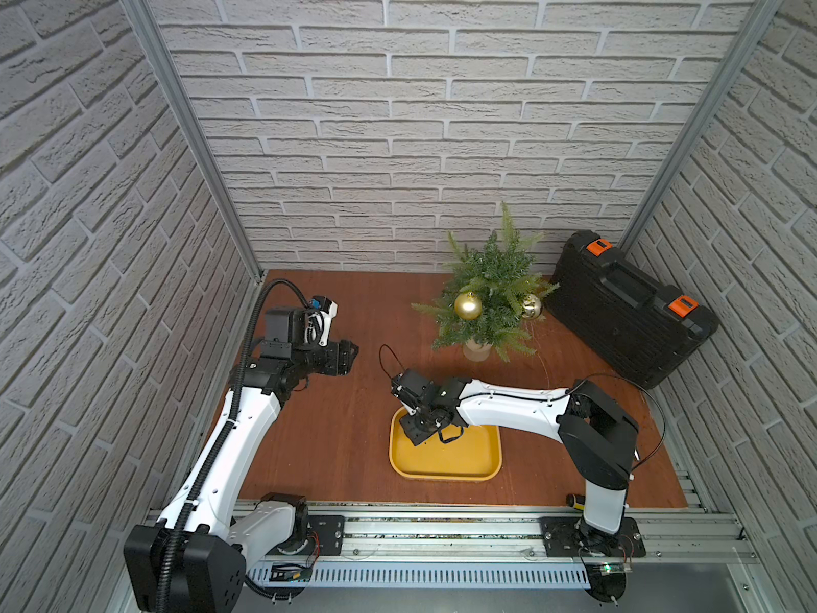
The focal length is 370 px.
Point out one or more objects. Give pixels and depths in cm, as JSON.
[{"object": "aluminium base rail", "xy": [330, 536], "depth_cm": 75.0}, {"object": "black plastic tool case", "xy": [641, 328], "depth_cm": 86.3}]
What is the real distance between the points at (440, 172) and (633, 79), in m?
0.474
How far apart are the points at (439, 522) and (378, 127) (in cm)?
91.3
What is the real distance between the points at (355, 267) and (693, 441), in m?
1.055
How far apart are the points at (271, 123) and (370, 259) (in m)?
0.480
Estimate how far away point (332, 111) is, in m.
0.874
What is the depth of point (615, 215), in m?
1.108
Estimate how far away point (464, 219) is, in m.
1.118
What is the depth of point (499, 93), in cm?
83.9
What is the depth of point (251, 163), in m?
0.974
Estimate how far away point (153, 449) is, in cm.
78.8
